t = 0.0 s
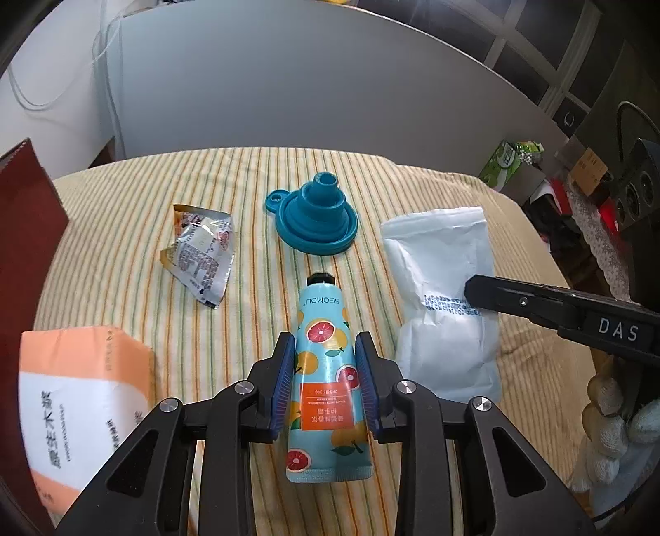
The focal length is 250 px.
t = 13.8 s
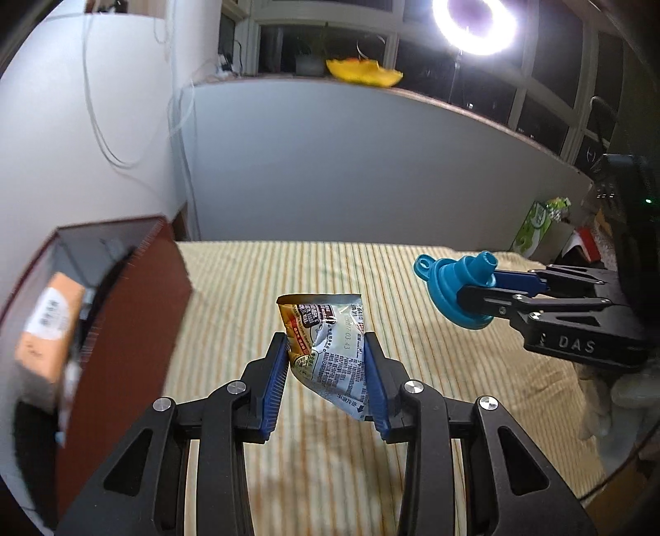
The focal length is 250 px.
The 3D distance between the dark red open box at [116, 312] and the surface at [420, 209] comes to 734 mm.
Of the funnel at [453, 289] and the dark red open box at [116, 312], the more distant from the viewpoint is the funnel.
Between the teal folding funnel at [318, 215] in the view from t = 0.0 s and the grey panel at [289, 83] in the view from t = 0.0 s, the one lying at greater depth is the grey panel.
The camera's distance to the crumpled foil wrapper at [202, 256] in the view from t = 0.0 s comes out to 140 mm.
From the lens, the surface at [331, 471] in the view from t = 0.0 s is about 74 mm away.
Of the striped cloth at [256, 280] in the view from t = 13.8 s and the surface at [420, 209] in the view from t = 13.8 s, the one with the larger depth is the surface at [420, 209] in the view from t = 13.8 s.
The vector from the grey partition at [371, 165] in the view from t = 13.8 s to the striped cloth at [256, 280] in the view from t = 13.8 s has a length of 471 mm.
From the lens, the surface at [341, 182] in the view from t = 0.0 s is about 230 mm away.
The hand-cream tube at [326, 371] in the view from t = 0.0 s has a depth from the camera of 104 mm.
